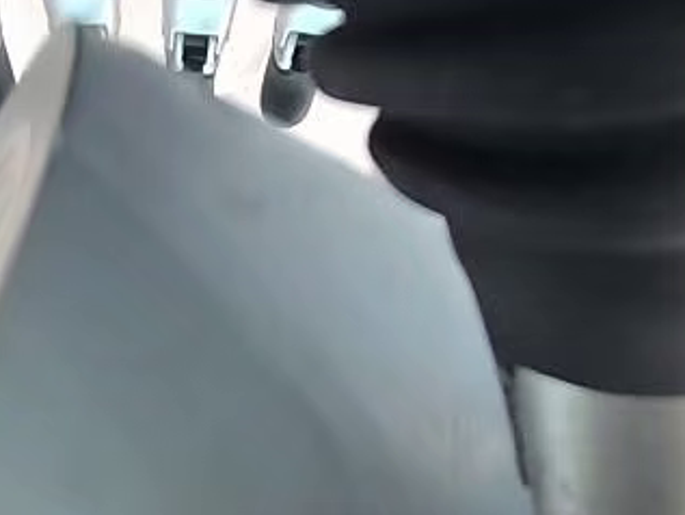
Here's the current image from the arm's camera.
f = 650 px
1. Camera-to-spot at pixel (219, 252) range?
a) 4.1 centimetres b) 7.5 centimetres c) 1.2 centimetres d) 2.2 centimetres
b
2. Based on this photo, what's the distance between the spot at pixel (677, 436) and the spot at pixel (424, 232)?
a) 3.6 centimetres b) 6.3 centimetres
a
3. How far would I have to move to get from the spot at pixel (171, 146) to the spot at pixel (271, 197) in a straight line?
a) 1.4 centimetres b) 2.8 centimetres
a
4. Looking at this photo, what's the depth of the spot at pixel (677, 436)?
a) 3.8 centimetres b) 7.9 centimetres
b
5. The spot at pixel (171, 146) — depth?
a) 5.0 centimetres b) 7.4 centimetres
b
